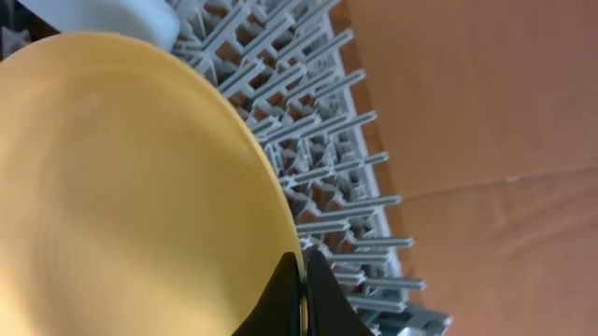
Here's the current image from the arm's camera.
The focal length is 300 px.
<question>Depth estimate for the rack pegs at <346, 140>, please.
A: 40.4 centimetres
B: 69.9 centimetres</question>
<answer>A</answer>
<question>Tell me the distance between the camera and the plate at <122, 187>.
A: 14.3 centimetres
B: 9.6 centimetres</question>
<answer>A</answer>
<question>Quick one: depth of the surface at <347, 19>?
A: 26.8 centimetres
B: 6.1 centimetres
C: 56.2 centimetres
D: 12.8 centimetres</question>
<answer>C</answer>
<question>Is the surface at <75, 214> at less than 20 centimetres from the camera?
A: Yes
B: No</question>
<answer>A</answer>
<question>Let me know the depth of the surface at <60, 264>.
A: 28.9 centimetres
B: 7.9 centimetres
C: 55.4 centimetres
D: 15.1 centimetres</question>
<answer>D</answer>
<question>Please determine whether the surface at <88, 246> is closer to the camera than the surface at <541, 160>.
A: No
B: Yes</question>
<answer>B</answer>
<question>Let me know the depth of the surface at <357, 109>.
A: 74.2 centimetres
B: 52.5 centimetres
C: 26.2 centimetres
D: 37.1 centimetres</question>
<answer>B</answer>
<question>Report the point-to-point distance between the surface at <75, 214> and the rack pegs at <346, 140>.
A: 60.7 centimetres
B: 31.5 centimetres</question>
<answer>B</answer>
